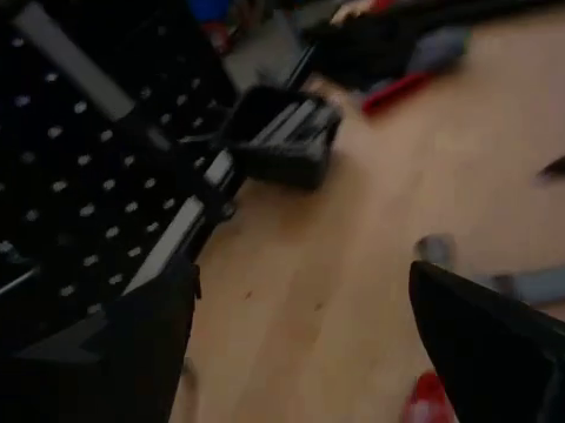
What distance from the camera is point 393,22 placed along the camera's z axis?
517 mm

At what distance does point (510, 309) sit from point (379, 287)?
0.748 feet

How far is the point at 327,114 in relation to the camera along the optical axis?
1.251 feet

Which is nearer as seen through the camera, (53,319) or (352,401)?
(352,401)

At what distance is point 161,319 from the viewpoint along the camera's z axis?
0.077 m

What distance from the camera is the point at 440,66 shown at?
0.445m

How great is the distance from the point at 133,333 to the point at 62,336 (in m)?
0.012

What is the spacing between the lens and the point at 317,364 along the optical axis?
0.279 metres

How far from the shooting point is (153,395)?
0.247ft

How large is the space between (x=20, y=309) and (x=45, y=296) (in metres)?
0.020

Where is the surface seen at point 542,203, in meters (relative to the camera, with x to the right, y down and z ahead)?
(0.193, -0.006, 0.288)

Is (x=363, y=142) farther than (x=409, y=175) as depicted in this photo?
Yes

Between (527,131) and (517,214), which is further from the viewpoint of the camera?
(527,131)

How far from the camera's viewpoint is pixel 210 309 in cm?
35.8

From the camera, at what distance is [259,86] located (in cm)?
42.3

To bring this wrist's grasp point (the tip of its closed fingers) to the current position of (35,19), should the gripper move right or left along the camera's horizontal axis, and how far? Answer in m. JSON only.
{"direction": "left", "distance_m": 0.164}

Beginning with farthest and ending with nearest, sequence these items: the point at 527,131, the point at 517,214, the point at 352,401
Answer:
the point at 527,131 → the point at 517,214 → the point at 352,401

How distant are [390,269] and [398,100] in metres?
0.232

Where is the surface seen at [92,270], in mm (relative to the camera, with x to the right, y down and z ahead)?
(-171, 54, 335)

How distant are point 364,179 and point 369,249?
0.293ft

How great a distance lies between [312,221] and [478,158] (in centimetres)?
15.9

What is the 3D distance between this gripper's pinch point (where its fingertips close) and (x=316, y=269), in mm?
231

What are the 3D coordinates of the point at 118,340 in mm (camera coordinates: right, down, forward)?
(-27, 22, 62)

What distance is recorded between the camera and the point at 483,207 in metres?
0.307

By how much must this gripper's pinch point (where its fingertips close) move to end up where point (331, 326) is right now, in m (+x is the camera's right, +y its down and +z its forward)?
(0.031, 0.069, 0.185)

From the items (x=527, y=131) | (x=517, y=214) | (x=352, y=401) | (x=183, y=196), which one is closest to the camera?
(x=352, y=401)

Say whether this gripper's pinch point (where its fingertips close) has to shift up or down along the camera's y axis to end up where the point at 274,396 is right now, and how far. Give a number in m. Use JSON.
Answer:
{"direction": "down", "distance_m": 0.115}
